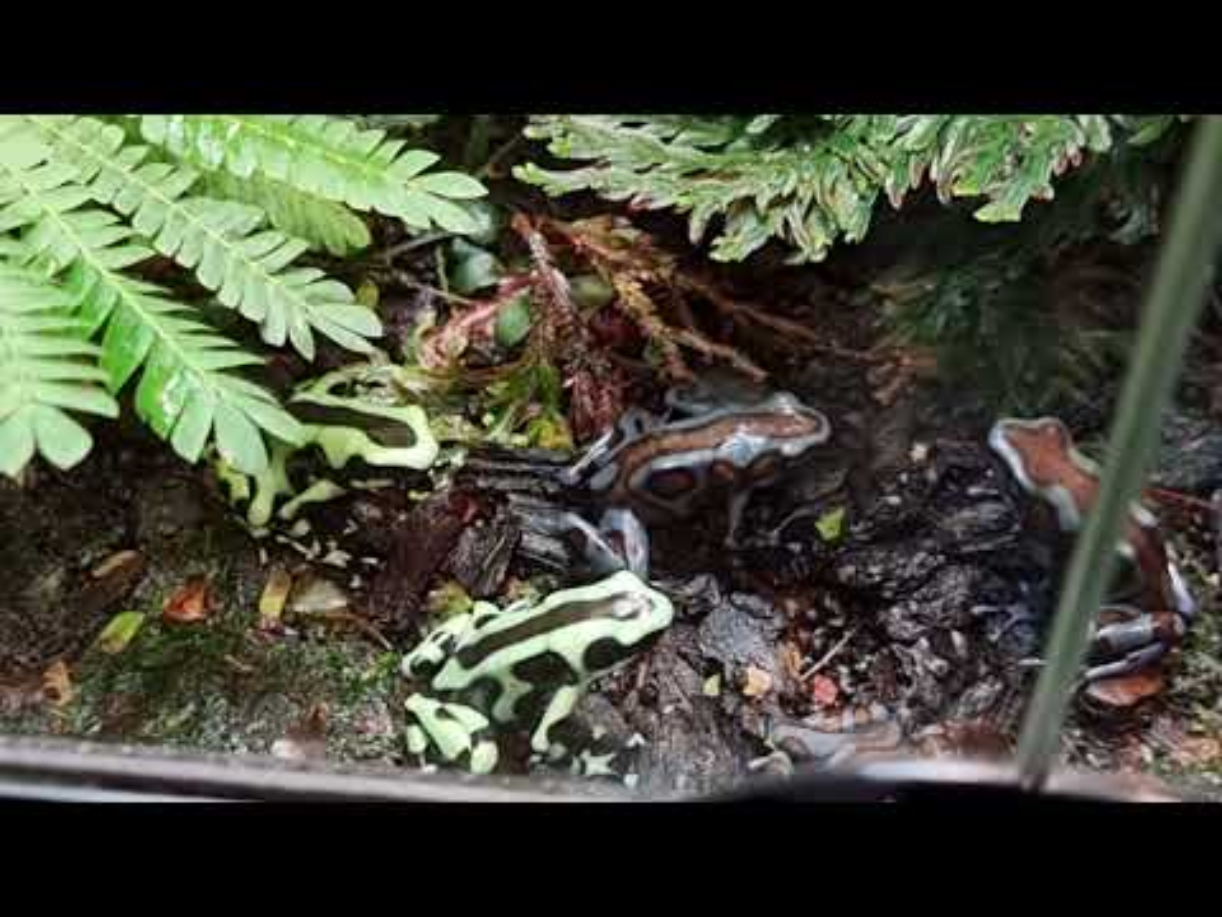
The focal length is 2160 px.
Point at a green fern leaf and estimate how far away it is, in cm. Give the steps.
Location: (215, 240)
Endpoints: (31, 118), (367, 347)
Size in the image = √((367 - 31)² + (347 - 118)²) = 407 px
Actual size ≈ 6.1 cm
Distance from the camera = focal length × actual size / size in the image = 2160 × 6.1 / 407 = 32.4 cm
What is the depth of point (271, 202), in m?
0.34
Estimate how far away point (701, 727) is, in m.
0.30
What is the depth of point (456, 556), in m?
0.32
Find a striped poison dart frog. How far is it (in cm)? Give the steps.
Location: (1136, 546)
Endpoints: (1027, 421), (1164, 653)
Size in the image = √((1164 - 1027)² + (653 - 421)²) = 269 px
Actual size ≈ 3.8 cm
Distance from the camera = focal length × actual size / size in the image = 2160 × 3.8 / 269 = 30.5 cm
